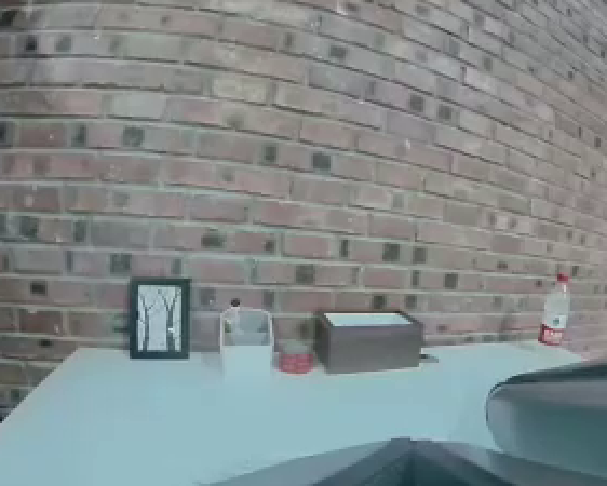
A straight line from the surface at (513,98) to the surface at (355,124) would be 46.5 centimetres long.
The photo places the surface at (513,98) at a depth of 72.5 centimetres.
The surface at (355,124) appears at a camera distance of 67.0 centimetres.
